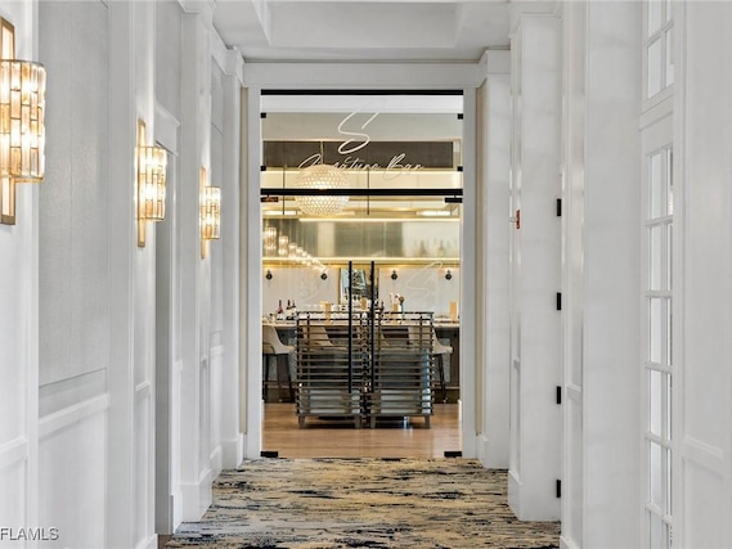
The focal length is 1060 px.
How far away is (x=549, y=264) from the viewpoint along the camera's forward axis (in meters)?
6.17

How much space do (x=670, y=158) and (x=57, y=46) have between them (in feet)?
7.24

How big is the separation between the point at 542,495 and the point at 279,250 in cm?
764

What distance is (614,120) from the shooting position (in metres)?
4.22

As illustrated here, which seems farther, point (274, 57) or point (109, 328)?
point (274, 57)

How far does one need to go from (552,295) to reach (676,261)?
10.5ft

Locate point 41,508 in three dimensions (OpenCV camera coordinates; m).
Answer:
(-1.09, 0.79, 3.56)

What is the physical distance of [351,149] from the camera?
11792 millimetres

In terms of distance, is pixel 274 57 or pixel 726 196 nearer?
pixel 726 196

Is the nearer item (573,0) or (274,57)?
(573,0)

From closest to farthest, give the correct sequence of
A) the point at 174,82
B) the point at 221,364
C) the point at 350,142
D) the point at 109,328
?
1. the point at 109,328
2. the point at 174,82
3. the point at 221,364
4. the point at 350,142

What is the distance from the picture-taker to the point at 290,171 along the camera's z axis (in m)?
12.1

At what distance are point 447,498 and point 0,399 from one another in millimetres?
4361

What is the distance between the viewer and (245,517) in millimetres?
6218

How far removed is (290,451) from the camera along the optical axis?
8736 mm

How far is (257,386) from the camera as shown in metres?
8.47

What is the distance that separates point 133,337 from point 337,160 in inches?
289

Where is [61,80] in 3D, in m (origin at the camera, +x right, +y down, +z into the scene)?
(-1.08, -0.69, 3.76)

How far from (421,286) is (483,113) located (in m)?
5.18

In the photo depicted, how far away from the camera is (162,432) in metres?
5.74

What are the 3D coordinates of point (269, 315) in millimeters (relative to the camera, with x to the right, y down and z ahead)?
(-1203, 513, 13198)

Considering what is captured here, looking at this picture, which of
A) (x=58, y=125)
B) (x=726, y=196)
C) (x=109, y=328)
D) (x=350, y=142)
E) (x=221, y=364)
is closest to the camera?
(x=726, y=196)

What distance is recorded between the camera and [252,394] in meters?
8.46
